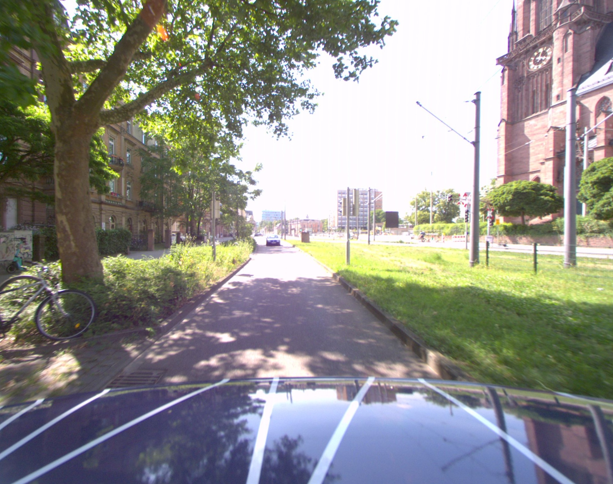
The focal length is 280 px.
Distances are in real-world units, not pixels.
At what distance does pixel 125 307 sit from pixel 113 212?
26.8m

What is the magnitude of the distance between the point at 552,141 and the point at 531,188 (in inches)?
517

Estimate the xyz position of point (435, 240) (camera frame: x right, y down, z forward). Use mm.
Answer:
(20190, -356, 47861)

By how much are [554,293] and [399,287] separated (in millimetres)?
3768

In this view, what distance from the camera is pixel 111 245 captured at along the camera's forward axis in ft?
50.5

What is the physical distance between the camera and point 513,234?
124 feet

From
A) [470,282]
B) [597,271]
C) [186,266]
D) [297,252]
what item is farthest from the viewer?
[297,252]

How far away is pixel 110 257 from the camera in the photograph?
15555mm

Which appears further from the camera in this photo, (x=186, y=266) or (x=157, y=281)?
(x=186, y=266)

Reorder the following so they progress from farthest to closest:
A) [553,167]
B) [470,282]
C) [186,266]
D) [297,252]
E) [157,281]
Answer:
[553,167]
[297,252]
[470,282]
[186,266]
[157,281]

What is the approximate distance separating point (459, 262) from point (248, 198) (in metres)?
25.8

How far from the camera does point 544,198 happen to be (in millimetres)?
33852

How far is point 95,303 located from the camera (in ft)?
13.3

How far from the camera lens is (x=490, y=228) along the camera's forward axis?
136 feet

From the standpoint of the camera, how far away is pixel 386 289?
8018 millimetres

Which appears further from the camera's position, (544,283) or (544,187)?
(544,187)

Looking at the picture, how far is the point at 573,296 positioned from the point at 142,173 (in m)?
36.9

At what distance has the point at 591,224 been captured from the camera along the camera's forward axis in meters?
29.4

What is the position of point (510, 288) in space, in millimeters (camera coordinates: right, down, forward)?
(5557, 1269, 8533)

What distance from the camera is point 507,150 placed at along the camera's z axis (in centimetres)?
5309

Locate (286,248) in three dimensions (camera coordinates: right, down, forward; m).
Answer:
(-2.23, 0.68, 28.36)

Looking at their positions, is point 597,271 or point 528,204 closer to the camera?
point 597,271

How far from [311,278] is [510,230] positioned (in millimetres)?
38391
